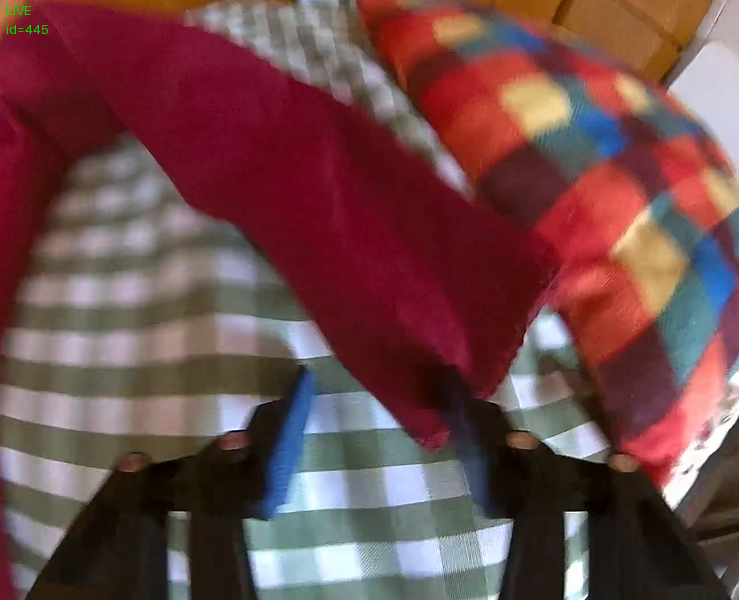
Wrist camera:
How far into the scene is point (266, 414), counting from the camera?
9.1cm
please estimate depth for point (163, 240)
15.7cm
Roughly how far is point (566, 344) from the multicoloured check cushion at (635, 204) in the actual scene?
8.6cm
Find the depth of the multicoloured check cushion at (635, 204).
14.6cm
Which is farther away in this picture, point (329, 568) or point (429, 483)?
point (429, 483)
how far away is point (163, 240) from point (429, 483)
16.7cm
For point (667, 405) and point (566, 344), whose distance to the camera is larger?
point (566, 344)
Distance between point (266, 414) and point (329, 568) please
7.0cm
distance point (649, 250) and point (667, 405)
7.8cm
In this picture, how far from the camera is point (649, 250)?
13.7cm
